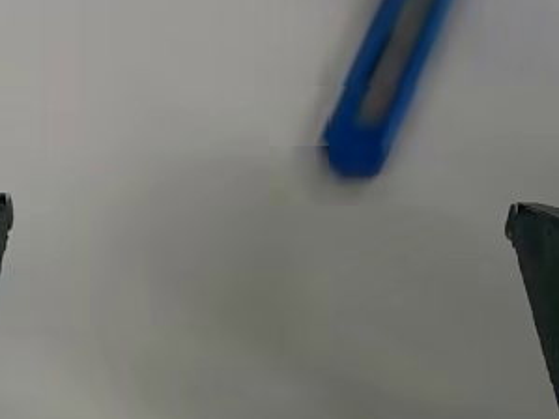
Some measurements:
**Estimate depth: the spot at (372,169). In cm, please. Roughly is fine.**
16 cm.

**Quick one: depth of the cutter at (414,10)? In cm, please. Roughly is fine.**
18 cm.

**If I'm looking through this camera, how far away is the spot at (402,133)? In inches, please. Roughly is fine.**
7 in.

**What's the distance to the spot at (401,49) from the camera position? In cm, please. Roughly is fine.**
18 cm.

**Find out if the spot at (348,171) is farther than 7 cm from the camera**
Yes.

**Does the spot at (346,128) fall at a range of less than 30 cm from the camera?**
Yes.

